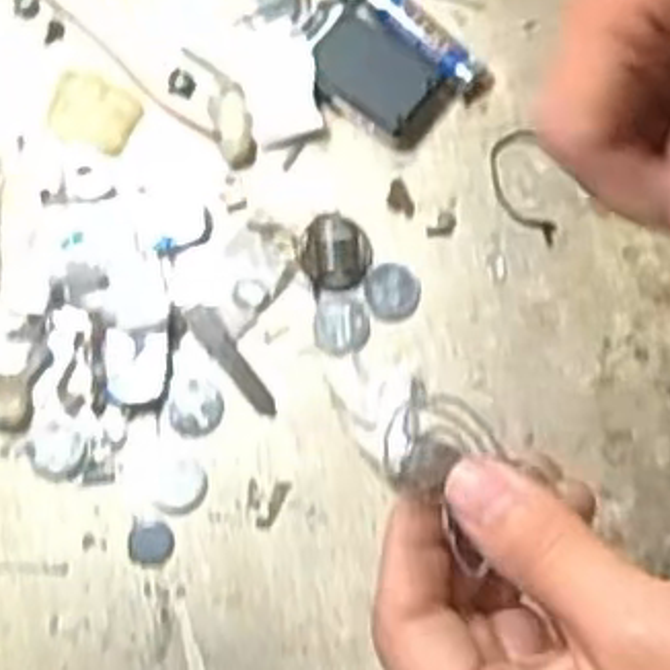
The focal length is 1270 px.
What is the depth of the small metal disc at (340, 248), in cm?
44.0
